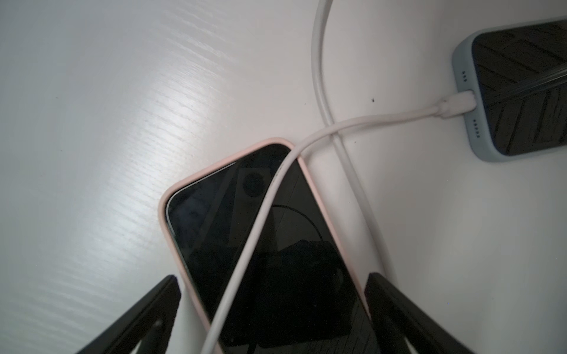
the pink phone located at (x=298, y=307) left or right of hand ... Right
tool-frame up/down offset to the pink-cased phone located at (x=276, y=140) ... 54 millimeters up
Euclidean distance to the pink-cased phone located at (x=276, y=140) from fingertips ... 69 millimeters
